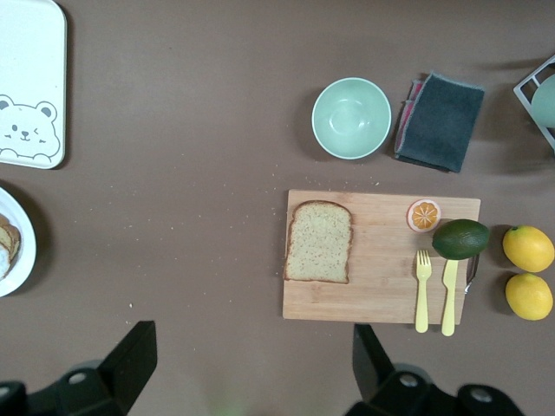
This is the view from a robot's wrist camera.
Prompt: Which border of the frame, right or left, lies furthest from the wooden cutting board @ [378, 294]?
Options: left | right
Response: left

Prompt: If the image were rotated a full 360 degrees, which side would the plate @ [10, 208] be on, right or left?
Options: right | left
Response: left

